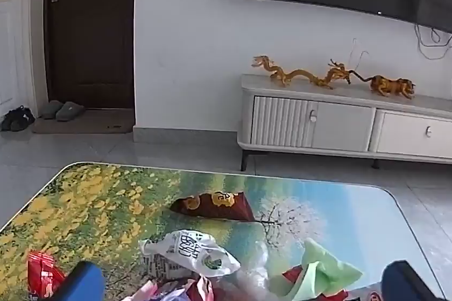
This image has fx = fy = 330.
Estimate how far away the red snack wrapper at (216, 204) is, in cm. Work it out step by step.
Real size ≈ 10.6 cm
Edges: (173, 202), (250, 207)
Apparent size = √((250 − 173)² + (207 − 202)²) = 77 px
Depth = focal length × real size ÷ apparent size = 330 × 10.6 ÷ 77 = 45.4 cm
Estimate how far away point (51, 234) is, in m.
0.384
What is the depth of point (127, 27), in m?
2.115
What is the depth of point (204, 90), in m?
1.728
